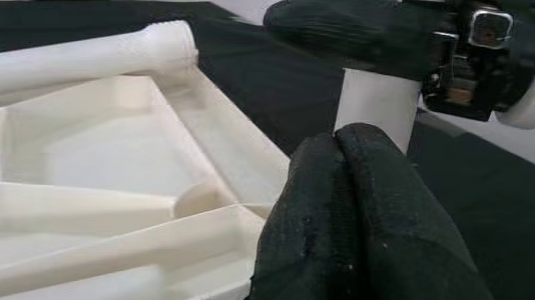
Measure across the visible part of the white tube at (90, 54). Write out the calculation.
True size ≈ 3.3 cm
Edge pixels: (89, 40), (94, 78)
Apparent size = √((94 − 89)² + (78 − 40)²) = 38 px
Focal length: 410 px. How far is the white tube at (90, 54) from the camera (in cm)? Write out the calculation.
Distance from the camera = focal length × true size ÷ apparent size = 410 × 3.3 ÷ 38 = 35.6 cm
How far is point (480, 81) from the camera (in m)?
0.147
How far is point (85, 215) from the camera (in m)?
0.208
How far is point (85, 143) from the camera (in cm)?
28.8
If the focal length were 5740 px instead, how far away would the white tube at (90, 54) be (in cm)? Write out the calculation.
Distance from the camera = focal length × true size ÷ apparent size = 5740 × 3.3 ÷ 38 = 498.5 cm
